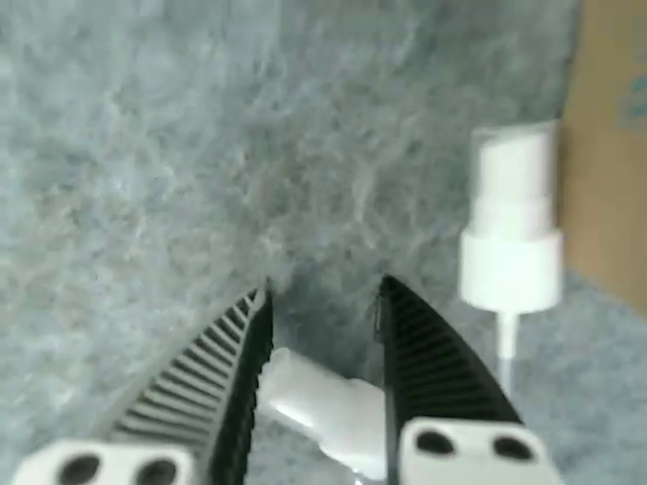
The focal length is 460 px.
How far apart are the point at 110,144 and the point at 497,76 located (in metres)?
0.10

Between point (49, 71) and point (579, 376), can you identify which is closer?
point (49, 71)

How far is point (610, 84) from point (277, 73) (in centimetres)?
7.5

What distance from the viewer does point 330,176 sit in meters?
0.12

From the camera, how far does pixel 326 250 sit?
0.412 ft

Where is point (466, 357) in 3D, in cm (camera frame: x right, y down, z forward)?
(3.1, 2.4, 9.8)

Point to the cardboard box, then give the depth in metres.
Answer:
[613,151], 0.101 metres

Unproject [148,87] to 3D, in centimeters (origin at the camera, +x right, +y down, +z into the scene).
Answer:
(-4.2, -3.8, 11.0)

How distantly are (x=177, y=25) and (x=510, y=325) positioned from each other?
116 mm

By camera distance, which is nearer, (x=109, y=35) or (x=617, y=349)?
(x=109, y=35)

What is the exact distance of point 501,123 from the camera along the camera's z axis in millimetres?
120

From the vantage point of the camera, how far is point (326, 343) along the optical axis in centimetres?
13.4

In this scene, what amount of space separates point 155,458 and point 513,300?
0.283ft

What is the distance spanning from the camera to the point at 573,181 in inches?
4.48

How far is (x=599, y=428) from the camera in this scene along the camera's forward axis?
0.15m

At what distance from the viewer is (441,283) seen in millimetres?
132

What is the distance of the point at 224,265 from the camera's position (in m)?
0.12
